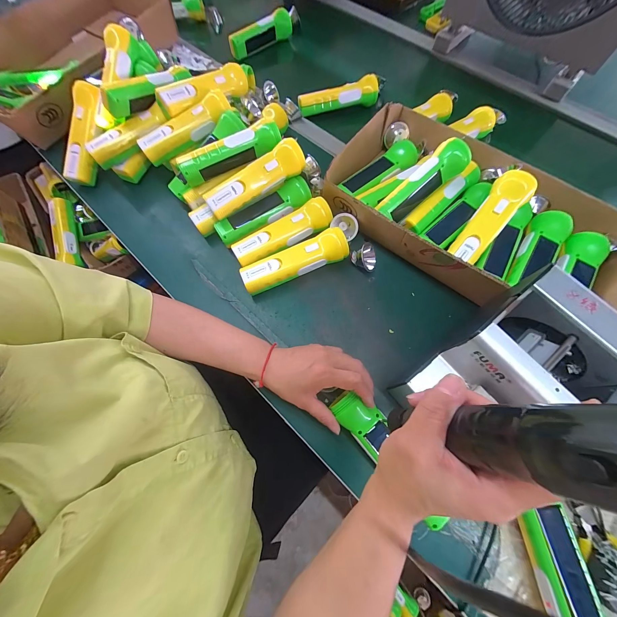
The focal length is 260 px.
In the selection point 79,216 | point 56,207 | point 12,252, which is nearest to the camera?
point 12,252

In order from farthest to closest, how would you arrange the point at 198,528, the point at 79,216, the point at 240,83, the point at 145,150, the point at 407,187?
the point at 79,216 > the point at 240,83 > the point at 145,150 > the point at 407,187 > the point at 198,528

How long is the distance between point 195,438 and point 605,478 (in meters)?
0.267

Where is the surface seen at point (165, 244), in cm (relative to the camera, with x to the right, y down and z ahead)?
(-24.6, -11.0, 45.1)

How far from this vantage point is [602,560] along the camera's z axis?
0.262 meters

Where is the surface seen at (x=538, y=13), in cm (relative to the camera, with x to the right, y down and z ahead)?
(47.6, -61.0, 54.3)

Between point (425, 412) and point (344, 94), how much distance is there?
0.616m

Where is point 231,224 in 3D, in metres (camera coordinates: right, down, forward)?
(-0.123, -0.134, 0.417)

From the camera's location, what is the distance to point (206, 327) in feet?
1.005

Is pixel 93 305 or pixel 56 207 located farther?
pixel 56 207

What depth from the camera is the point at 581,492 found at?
0.093 m

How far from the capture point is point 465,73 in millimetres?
660

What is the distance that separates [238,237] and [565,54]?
2.610 ft

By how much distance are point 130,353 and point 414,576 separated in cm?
104.6

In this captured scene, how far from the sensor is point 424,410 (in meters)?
0.166

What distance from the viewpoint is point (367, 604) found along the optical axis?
0.605 ft

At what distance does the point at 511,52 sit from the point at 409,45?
32.3cm

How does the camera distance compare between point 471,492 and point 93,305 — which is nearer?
point 471,492

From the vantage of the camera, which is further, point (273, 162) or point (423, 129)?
point (423, 129)

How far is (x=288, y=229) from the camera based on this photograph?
407mm

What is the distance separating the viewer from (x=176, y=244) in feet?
1.456

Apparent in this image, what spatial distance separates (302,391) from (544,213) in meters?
0.441

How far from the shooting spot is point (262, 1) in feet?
3.286
